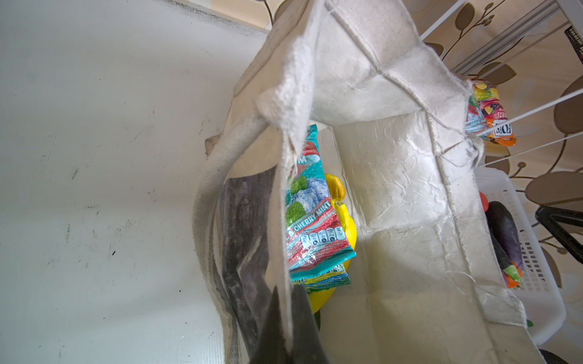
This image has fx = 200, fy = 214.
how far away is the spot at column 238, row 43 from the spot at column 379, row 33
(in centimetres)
Estimated: 40.8 centimetres.
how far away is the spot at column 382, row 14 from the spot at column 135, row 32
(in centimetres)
Estimated: 42.5 centimetres.
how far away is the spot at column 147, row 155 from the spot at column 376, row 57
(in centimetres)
Estimated: 31.7 centimetres.
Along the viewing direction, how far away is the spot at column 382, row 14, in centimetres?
Around 11.9 centimetres.
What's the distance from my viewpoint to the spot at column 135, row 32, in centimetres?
35.1 centimetres from the camera.
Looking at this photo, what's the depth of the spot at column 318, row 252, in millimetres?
It's about 181 millimetres away.
